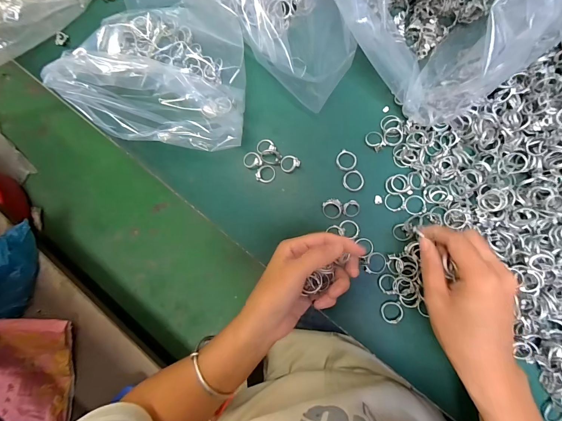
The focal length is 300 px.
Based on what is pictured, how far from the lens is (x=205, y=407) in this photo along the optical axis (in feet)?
0.983

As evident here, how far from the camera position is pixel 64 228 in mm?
1169

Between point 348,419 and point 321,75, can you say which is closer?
point 348,419

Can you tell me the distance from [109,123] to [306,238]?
237 millimetres

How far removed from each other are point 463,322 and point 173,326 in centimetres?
105.8

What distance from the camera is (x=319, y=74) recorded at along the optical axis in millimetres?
318

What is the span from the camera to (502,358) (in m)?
0.231

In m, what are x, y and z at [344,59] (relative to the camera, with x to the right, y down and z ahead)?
(0.070, -0.166, 0.318)

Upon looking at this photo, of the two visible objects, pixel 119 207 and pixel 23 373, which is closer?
pixel 23 373

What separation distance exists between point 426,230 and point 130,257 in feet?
3.551

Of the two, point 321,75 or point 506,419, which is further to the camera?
point 321,75

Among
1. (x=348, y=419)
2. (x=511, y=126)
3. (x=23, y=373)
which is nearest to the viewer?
(x=348, y=419)

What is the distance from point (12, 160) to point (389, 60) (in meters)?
1.353

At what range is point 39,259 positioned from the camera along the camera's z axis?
912mm

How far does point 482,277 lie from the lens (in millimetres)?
225

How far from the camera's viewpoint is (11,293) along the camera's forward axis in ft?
2.857

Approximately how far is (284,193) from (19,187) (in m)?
1.241

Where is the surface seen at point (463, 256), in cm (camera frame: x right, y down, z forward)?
(14.4, 3.6, 23.8)

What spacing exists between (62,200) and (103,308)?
50.9 centimetres

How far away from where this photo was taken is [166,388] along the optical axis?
0.977 ft

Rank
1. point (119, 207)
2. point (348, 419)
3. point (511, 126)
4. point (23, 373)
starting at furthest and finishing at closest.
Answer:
point (119, 207)
point (23, 373)
point (511, 126)
point (348, 419)

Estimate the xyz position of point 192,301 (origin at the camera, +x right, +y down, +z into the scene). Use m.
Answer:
(-0.320, 0.328, 1.106)

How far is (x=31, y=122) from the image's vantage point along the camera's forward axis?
3.635ft
